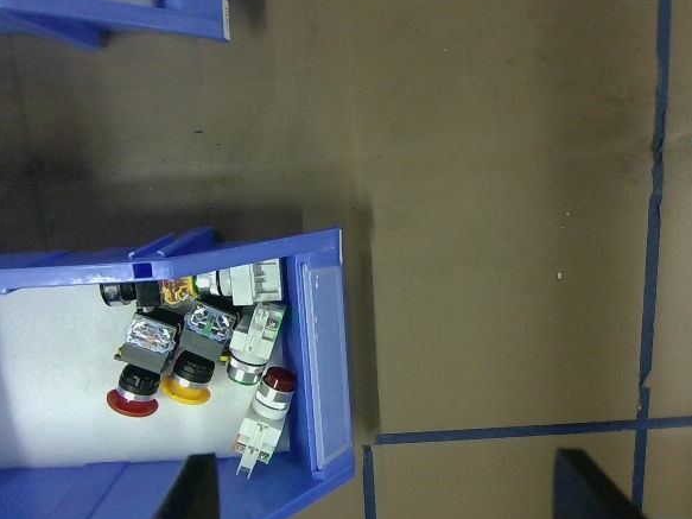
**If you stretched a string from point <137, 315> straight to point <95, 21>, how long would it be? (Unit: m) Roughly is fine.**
~0.19 m.

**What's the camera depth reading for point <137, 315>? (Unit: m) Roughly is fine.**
~0.39 m.

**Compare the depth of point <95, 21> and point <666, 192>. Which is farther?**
Point <666, 192>.

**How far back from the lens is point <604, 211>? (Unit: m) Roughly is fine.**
~0.43 m.

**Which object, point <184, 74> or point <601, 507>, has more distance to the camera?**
Point <184, 74>.

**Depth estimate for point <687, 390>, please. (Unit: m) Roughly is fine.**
~0.46 m.

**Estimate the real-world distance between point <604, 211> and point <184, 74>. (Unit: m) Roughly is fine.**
~0.34 m.

